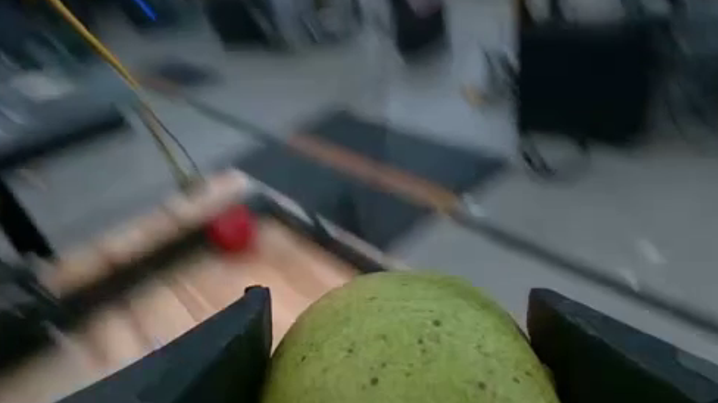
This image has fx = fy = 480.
Prompt: Does the point at 648,124 appear closer to the camera than the green pear at 409,384 in this picture? Answer in JSON.
Response: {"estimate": false}

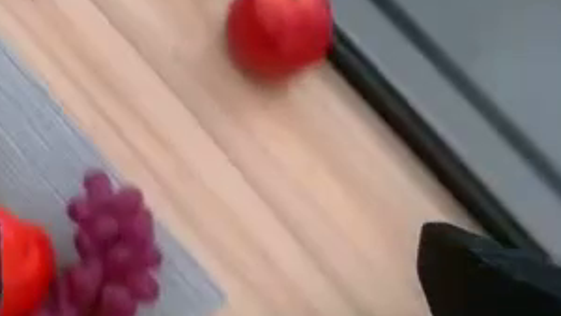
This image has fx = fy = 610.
Prompt: Does the purple grapes at 96,288 appear closer to the camera than the point at 249,294 in this picture? Answer in JSON.
Response: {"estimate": true}

